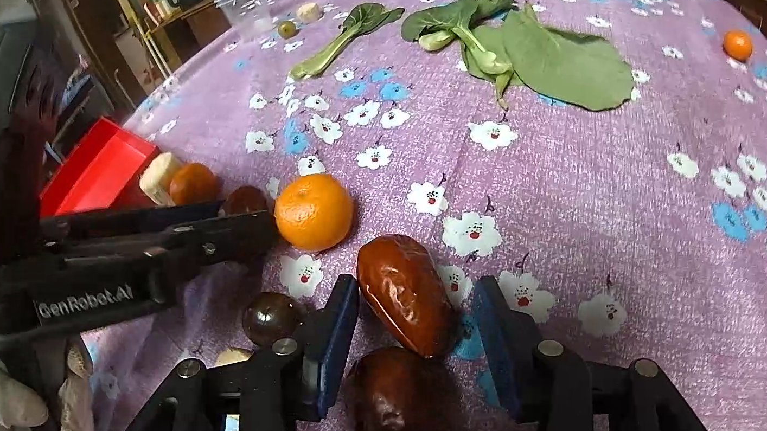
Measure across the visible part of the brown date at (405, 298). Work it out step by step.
Real size ~ 2.6 cm
Edge pixels: (375, 314), (442, 281)
Size in the image = sqrt((442 - 375)**2 + (314 - 281)**2) = 75 px
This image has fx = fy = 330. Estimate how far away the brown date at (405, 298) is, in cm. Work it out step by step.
Depth = focal length * real size / size in the image = 330 * 2.6 / 75 = 11.4 cm
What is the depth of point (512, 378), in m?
0.070
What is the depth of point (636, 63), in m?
0.209
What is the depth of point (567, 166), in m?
0.157
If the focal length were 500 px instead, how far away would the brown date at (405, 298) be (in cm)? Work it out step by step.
Depth = focal length * real size / size in the image = 500 * 2.6 / 75 = 17.3 cm
